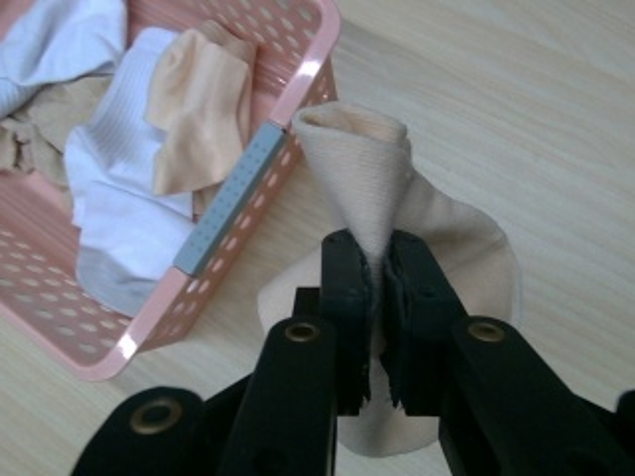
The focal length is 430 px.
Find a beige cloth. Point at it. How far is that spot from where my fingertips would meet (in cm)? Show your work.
Where the fingertips would meet: pixel (366, 271), depth: about 11.2 cm
Beige cloth: pixel (201, 86), depth: about 25.2 cm
Forward = object depth - fingertip depth = 25.2 - 11.2 = 14.0 cm
Right of the fingertips: about -8.6 cm
Down from the fingertips: about -9.8 cm
Distance = sqrt(forward^2 + right^2 + down^2) = sqrt(14.0^2 + (-8.6)^2 + (-9.8)^2) = 19.1 cm
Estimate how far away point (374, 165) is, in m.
0.099
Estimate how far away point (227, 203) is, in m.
0.194
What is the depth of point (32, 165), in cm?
30.0
